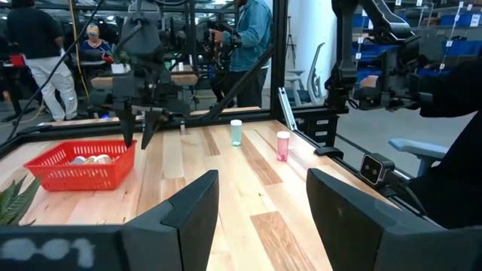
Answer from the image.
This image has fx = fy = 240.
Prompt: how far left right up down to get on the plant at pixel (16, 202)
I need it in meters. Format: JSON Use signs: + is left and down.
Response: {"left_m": 0.311, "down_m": 0.133}

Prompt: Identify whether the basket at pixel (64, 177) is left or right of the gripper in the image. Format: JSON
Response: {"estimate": "left"}

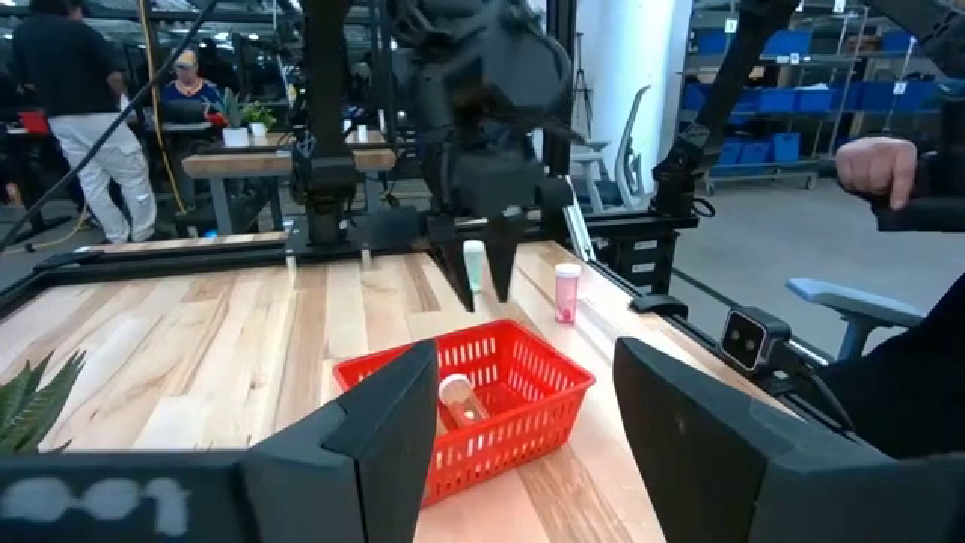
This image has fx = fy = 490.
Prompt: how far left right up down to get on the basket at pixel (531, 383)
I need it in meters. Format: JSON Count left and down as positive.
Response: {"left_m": -0.025, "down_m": 0.157}

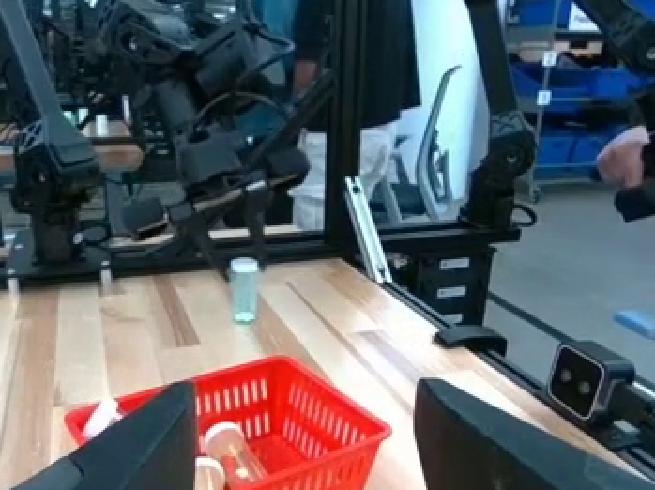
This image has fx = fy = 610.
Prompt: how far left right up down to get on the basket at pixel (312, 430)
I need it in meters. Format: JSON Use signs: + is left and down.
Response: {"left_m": -0.025, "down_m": 0.154}

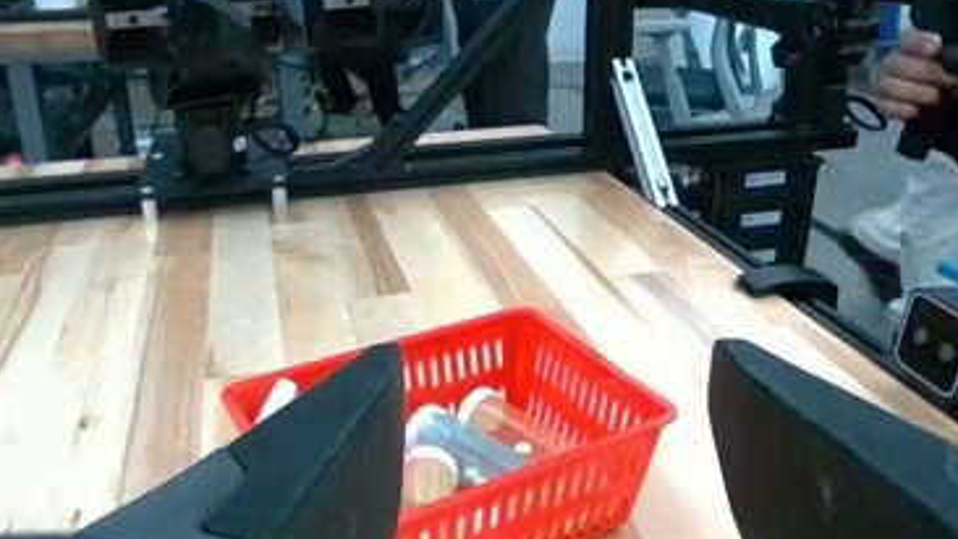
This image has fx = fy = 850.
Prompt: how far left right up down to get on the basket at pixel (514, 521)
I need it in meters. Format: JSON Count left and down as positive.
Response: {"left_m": 0.001, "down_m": 0.149}

